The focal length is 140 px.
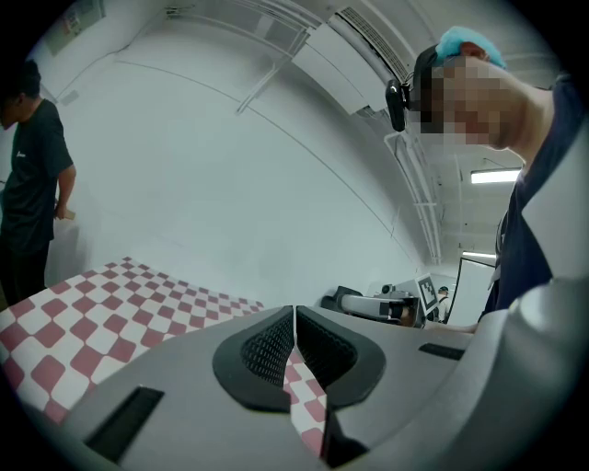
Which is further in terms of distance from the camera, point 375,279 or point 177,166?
point 375,279

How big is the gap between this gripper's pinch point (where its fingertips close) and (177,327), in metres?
0.599

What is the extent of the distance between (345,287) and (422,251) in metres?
3.886

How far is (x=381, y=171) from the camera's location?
1804mm

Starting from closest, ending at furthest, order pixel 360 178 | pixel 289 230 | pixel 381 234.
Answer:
pixel 289 230, pixel 360 178, pixel 381 234

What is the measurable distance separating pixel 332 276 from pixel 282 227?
2.489 ft

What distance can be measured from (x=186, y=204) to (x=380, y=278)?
2.510 metres

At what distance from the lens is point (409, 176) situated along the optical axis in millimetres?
1488

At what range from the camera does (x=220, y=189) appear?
32.83 inches

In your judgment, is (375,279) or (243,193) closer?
(243,193)

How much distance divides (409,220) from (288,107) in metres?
3.107

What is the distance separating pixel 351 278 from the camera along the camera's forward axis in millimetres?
1538

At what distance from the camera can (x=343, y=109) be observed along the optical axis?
54.22 inches

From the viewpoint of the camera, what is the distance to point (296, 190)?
1116 millimetres

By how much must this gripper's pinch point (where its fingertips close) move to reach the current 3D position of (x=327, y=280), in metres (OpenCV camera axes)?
(0.327, 0.397, 1.233)

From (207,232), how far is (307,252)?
31.56 inches

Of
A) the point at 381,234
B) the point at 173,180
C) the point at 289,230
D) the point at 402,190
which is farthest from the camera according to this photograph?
the point at 402,190

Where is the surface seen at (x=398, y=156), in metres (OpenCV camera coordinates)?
(1.266, -0.961, 1.322)

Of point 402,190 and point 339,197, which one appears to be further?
point 402,190

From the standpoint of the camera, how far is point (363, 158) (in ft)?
5.160

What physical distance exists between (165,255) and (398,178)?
338.2 cm

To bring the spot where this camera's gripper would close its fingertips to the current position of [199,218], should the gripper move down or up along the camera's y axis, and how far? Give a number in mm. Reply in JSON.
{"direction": "up", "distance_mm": 163}

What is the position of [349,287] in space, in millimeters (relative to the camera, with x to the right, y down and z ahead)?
(659, 620, 1533)

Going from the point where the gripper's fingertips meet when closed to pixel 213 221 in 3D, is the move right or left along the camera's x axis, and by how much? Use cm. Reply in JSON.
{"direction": "left", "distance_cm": 52.8}

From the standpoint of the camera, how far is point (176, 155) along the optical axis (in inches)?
26.25

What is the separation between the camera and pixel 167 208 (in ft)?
2.222

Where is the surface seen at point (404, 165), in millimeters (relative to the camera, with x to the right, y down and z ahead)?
(1412, -903, 1385)
